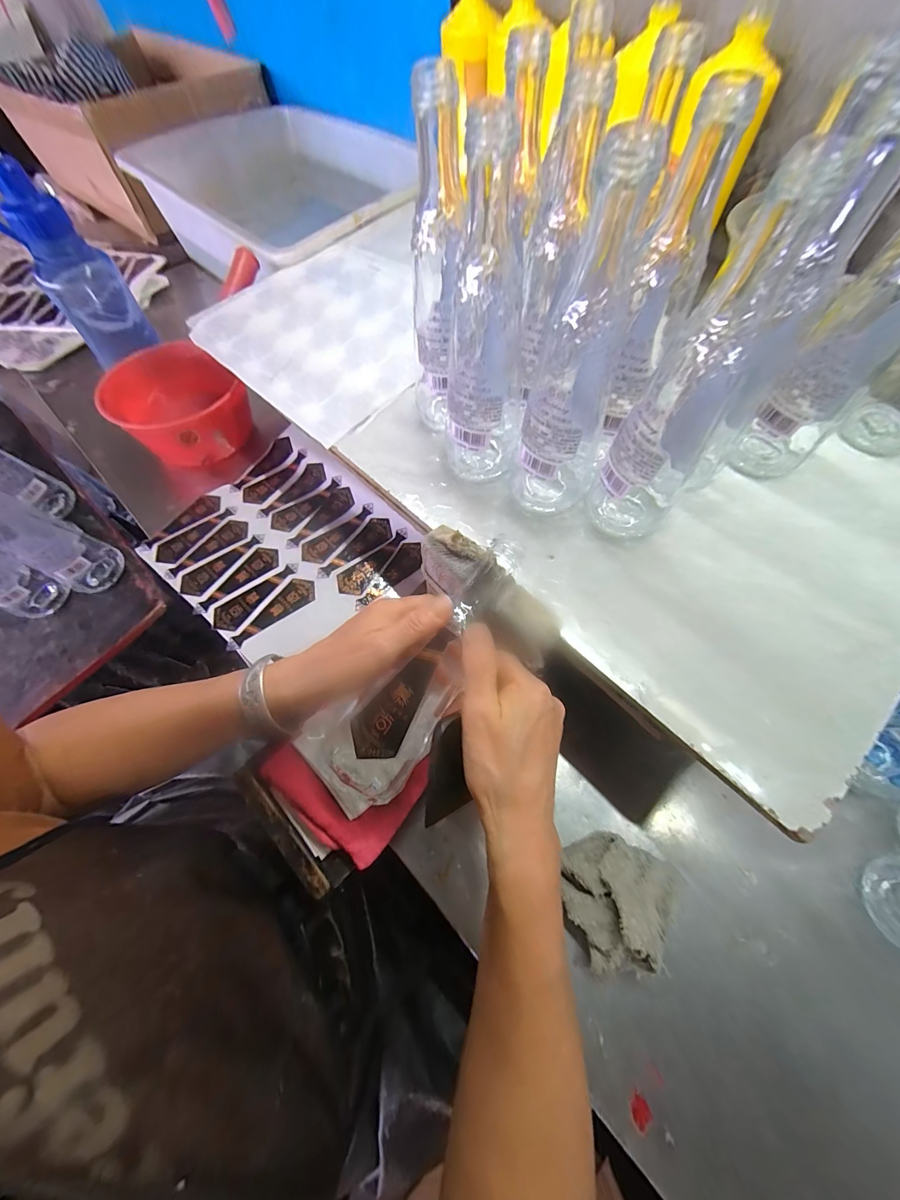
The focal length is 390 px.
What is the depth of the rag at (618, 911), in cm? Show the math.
Endpoints: (605, 831), (605, 975)
True span: about 11.0 cm
Span in pixels = 975 - 831 = 144 px
Distance from the camera = focal length * true span / span in pixels = 390 * 11.0 / 144 = 29.8 cm
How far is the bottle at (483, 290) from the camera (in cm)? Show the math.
Endpoints: (491, 98), (481, 482)
True span: about 27.6 cm
Span in pixels = sqrt((491 - 481)^2 + (482 - 98)^2) = 384 px
Distance from the camera = focal length * true span / span in pixels = 390 * 27.6 / 384 = 28.0 cm
